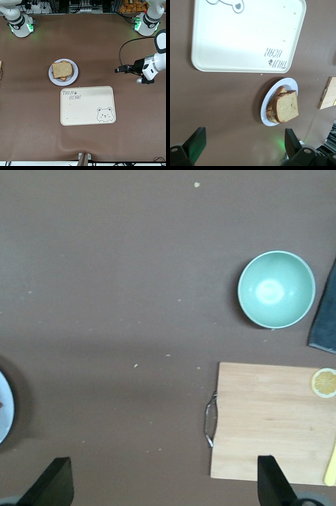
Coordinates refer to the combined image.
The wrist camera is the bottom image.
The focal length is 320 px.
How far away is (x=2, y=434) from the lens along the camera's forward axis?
24.45 inches

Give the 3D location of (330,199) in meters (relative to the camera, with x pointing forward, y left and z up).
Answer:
(0.568, -0.301, 0.256)

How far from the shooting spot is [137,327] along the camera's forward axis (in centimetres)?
61.5

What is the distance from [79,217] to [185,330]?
29.2 centimetres

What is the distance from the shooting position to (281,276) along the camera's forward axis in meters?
0.569

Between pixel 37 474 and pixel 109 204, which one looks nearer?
pixel 109 204

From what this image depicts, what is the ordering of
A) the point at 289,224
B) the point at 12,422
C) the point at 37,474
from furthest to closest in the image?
the point at 37,474, the point at 12,422, the point at 289,224

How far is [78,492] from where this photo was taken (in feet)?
2.144

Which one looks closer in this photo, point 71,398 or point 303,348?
point 303,348

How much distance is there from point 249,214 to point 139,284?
243 millimetres

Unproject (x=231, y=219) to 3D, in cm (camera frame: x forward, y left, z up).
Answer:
(58.4, -11.8, 21.9)

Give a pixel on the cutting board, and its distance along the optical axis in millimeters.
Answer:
[266, 423], 600 millimeters

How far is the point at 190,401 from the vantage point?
0.619 meters

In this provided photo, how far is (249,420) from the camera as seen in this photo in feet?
1.978

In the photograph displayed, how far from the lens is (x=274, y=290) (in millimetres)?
579

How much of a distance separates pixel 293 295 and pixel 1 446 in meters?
0.656

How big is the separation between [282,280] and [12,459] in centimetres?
64.9

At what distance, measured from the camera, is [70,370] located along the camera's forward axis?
632 mm
